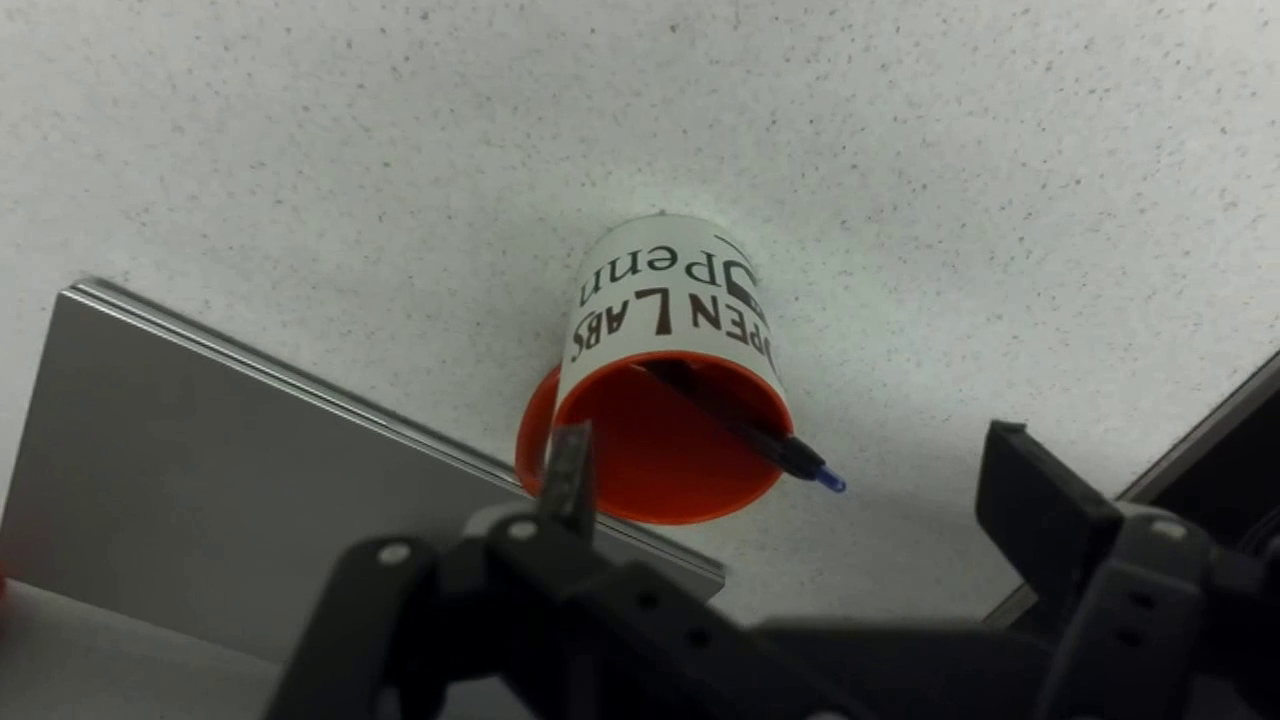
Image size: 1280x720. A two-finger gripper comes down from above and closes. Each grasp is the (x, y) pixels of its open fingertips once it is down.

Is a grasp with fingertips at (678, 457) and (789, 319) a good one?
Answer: Yes

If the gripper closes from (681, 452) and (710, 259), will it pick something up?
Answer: Yes

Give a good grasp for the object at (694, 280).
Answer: [[553, 376], [791, 333]]

